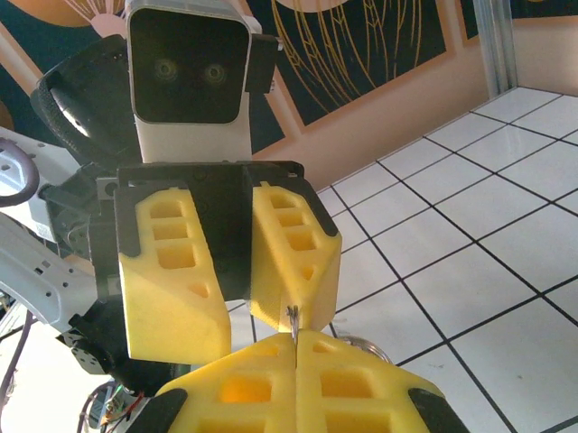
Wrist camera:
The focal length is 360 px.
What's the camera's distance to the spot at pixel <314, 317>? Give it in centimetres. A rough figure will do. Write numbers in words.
ten centimetres
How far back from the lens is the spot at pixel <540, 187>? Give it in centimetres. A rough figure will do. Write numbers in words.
forty-five centimetres
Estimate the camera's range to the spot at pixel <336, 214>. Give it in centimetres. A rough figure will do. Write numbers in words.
sixty-one centimetres
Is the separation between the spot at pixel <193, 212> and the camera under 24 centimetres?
yes
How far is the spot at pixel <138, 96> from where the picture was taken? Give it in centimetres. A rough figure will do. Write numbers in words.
fourteen centimetres
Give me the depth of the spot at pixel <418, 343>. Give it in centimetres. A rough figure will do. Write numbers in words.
thirty-six centimetres
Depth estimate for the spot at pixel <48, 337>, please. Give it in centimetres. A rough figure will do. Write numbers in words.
seventy-three centimetres
